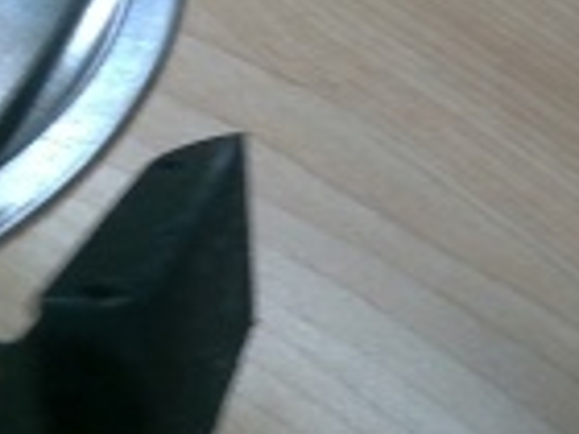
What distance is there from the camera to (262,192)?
0.16m

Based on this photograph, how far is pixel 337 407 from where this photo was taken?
0.15 metres

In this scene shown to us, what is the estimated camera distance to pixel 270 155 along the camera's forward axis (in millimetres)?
167

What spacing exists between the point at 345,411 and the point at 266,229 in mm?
34

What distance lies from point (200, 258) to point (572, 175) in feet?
0.32

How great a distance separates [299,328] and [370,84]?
0.05 metres

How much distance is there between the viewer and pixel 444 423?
0.15 m

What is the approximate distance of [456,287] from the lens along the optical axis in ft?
0.51

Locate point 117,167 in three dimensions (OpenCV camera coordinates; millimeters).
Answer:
(-30, -9, 167)

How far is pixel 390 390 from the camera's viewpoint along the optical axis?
150mm

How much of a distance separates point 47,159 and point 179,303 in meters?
0.09

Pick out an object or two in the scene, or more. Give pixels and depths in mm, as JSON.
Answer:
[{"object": "base dish", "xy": [113, 59], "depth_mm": 172}]

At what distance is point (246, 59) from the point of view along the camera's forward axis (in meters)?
0.17

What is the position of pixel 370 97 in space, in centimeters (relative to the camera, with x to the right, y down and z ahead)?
(1.6, -2.3, 17.1)

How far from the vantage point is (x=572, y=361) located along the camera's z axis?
150 mm
